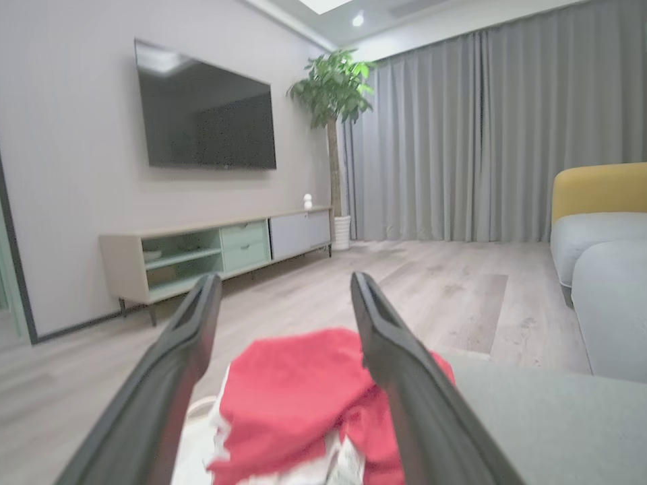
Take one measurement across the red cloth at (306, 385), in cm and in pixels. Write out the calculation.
True size ≈ 12.6 cm
Opposite edges: (306, 334), (306, 459)
Size in the image = 459 - 334 = 125 px
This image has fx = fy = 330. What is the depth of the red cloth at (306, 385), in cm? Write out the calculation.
Distance = focal length × true size / size in the image = 330 × 12.6 / 125 = 33.3 cm
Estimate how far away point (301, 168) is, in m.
3.32
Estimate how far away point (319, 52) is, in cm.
346.6
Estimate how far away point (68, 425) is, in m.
1.00
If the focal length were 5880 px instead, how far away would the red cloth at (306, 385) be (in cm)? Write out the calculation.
Distance = focal length × true size / size in the image = 5880 × 12.6 / 125 = 592.7 cm
